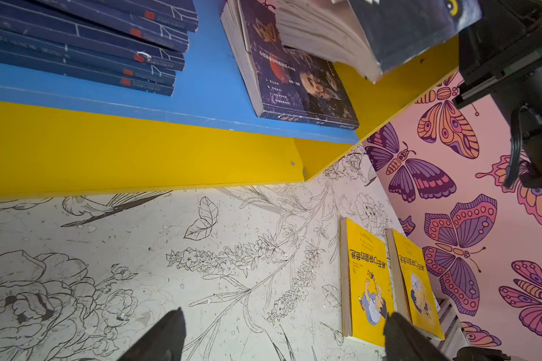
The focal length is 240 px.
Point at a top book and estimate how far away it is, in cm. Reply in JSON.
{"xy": [368, 25], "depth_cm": 14.7}
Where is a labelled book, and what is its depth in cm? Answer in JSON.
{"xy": [293, 83], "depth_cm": 28.9}
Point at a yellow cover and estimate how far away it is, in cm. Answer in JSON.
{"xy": [411, 257], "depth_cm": 60.3}
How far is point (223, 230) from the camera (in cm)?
34.3
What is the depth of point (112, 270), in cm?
24.9
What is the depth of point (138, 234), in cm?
27.6
